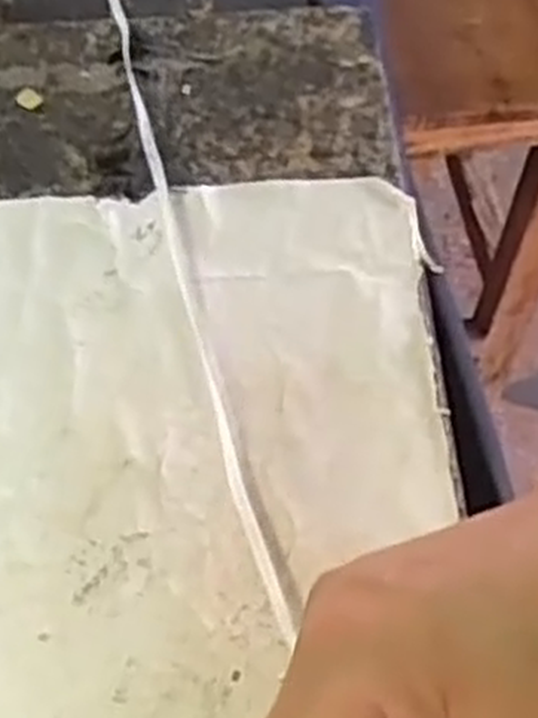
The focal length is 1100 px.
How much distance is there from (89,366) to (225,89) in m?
0.133

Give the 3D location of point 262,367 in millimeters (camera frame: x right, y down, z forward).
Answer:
(-2, 3, 365)

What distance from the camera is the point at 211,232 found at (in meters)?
0.393

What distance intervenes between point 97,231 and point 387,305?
106mm

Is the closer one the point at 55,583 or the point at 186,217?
the point at 55,583

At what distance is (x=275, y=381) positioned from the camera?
36.2 cm

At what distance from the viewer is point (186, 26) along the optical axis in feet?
1.463

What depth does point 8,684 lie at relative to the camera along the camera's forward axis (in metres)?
0.307

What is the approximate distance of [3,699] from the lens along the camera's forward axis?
305 millimetres

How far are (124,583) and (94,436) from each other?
50mm

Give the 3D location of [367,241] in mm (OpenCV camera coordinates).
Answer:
(35, -41, 393)

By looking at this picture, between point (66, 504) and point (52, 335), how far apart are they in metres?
0.062

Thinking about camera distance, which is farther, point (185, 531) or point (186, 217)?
point (186, 217)

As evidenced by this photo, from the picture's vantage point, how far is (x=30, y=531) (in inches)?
12.97

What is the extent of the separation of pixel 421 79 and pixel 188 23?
34.4 cm

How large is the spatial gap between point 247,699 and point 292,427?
0.291 feet

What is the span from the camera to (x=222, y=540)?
1.084 ft

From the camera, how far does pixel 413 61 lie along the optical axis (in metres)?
0.761

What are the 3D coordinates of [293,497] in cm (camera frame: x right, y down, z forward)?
(0.7, 4.3, 34.1)

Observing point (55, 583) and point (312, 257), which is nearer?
point (55, 583)

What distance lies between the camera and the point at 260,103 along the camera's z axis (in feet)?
1.392
